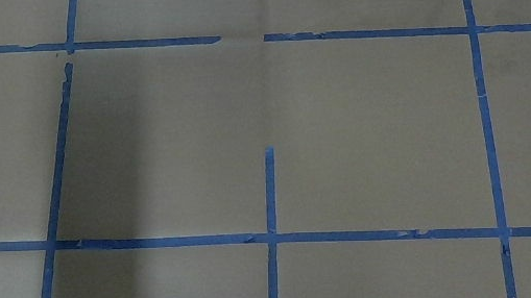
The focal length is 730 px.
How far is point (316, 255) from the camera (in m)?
0.78
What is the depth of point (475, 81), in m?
0.85
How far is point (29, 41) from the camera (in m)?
0.90
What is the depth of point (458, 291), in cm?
75.4
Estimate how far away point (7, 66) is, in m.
0.89
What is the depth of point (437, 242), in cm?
77.3
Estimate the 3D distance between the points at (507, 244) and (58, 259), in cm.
48.0
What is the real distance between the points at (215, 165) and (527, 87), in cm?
37.0
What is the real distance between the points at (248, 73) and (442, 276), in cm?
31.0
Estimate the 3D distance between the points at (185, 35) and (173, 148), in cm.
14.4
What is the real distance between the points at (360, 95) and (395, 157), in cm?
8.3
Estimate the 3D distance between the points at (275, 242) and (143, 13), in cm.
32.4
